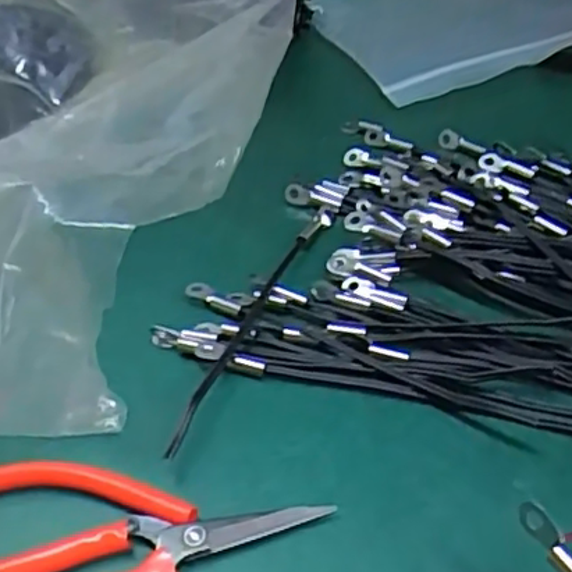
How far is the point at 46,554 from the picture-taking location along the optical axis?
20.1cm

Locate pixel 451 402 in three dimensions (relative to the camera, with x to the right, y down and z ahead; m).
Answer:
(0.049, 0.034, 0.229)

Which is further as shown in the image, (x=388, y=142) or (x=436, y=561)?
(x=388, y=142)

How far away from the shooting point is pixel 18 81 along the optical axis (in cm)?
27.8

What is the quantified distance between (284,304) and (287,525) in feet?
0.27

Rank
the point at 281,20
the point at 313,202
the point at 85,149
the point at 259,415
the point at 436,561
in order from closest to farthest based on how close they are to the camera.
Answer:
the point at 436,561, the point at 259,415, the point at 85,149, the point at 313,202, the point at 281,20

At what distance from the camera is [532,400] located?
0.735 feet

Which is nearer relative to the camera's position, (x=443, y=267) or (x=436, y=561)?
(x=436, y=561)

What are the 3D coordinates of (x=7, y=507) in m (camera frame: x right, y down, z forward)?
(-0.077, 0.062, 0.221)

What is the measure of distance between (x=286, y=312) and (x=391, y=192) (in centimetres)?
7.3

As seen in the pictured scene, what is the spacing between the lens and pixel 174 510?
0.21 m

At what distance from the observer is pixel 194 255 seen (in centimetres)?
28.6

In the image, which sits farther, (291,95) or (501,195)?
(291,95)

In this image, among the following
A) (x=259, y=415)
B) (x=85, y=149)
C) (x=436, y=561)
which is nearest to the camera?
(x=436, y=561)

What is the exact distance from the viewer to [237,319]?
0.26 m

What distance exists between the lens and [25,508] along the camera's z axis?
22.1 cm

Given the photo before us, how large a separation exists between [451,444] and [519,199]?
0.11m

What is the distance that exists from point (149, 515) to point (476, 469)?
0.09m

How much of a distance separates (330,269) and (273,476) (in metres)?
0.08

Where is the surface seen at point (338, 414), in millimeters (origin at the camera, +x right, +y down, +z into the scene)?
(16, 38, 231)

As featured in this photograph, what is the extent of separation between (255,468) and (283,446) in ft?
0.04

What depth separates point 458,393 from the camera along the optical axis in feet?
0.76

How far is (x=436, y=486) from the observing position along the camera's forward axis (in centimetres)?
20.8
